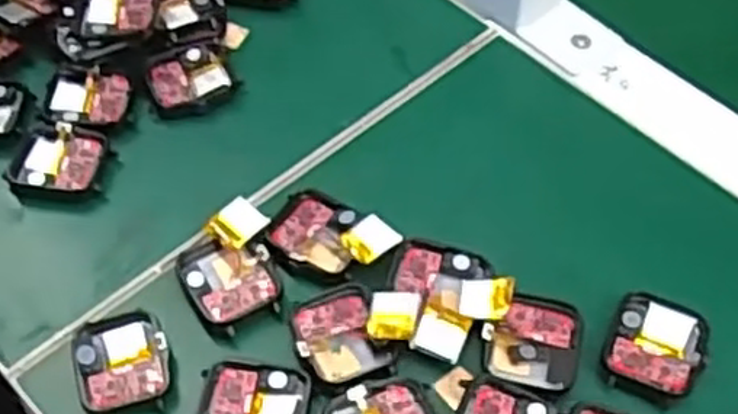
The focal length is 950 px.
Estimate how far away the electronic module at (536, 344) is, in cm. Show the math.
Opposite edges: (480, 338), (580, 338)
Actual span ≈ 4.1 cm
Span in pixels = 580 - 480 = 100 px
Depth = focal length × actual span / span in pixels = 950 × 4.1 / 100 = 38.9 cm
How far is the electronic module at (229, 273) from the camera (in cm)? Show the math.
Opposite edges: (223, 205), (277, 311)
Actual span ≈ 5.1 cm
Span in pixels = √((277 - 223)² + (311 - 205)²) = 119 px
Depth = focal length × actual span / span in pixels = 950 × 5.1 / 119 = 40.7 cm
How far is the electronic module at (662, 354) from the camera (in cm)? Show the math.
Opposite edges: (610, 331), (705, 366)
Actual span ≈ 4.1 cm
Span in pixels = √((705 - 610)² + (366 - 331)²) = 101 px
Depth = focal length × actual span / span in pixels = 950 × 4.1 / 101 = 38.6 cm
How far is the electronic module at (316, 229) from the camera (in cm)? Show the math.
Opposite edges: (266, 228), (350, 227)
Actual span ≈ 3.7 cm
Span in pixels = √((350 - 266)² + (228 - 227)²) = 84 px
Depth = focal length × actual span / span in pixels = 950 × 3.7 / 84 = 41.8 cm
